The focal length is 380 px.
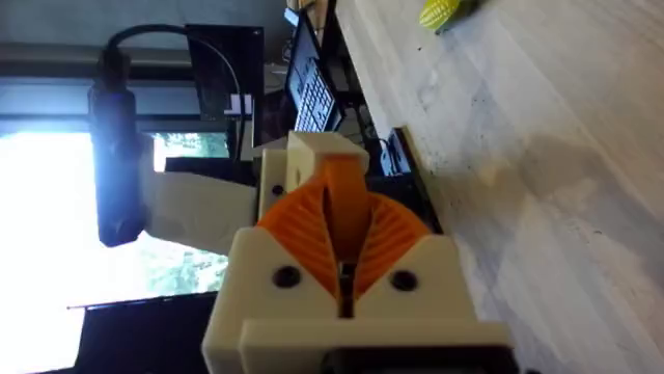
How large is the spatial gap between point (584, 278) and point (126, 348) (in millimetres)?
2178

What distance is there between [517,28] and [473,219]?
0.548 ft

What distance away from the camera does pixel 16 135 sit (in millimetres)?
3016

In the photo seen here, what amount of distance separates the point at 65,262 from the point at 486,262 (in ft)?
10.654

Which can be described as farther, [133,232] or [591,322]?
[133,232]

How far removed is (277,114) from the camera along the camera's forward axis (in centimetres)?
184.7

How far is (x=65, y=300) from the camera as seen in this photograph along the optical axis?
8.758 feet

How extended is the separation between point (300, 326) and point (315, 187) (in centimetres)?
8.0

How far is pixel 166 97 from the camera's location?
3.360 meters

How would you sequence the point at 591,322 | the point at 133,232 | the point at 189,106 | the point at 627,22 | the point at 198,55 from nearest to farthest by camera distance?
the point at 627,22, the point at 591,322, the point at 133,232, the point at 198,55, the point at 189,106

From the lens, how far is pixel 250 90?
1792 millimetres

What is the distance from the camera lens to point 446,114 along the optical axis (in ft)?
1.309

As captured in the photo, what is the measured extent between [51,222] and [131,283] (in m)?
0.761

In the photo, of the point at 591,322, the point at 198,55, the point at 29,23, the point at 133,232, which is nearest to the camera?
the point at 591,322

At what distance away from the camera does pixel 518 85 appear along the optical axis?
29.5cm

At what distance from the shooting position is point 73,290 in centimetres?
270.4

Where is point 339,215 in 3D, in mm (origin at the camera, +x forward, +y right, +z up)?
(177, 2, -16)

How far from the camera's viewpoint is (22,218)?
2797mm

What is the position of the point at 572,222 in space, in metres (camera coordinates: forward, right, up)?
(0.250, 0.155, -0.027)

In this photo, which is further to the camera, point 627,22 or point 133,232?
point 133,232

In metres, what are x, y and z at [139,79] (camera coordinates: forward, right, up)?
(3.230, -1.671, 0.872)

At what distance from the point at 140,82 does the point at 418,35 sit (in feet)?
11.127

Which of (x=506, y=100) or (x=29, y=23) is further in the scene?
(x=29, y=23)
